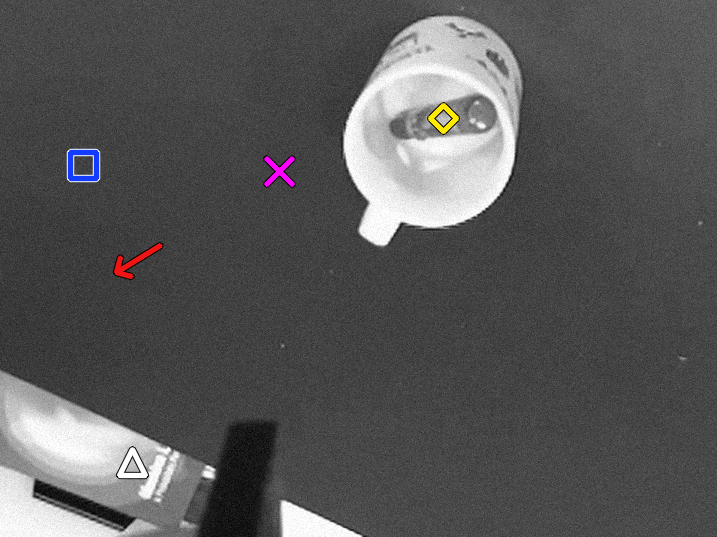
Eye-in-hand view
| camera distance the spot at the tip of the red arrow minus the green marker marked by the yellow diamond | 0.190 metres |
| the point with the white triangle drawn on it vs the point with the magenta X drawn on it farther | the point with the white triangle drawn on it |
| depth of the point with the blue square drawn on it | 0.709 metres |
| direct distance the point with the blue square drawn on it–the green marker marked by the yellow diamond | 0.267 metres |
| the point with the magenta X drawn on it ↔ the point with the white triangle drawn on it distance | 0.542 metres |
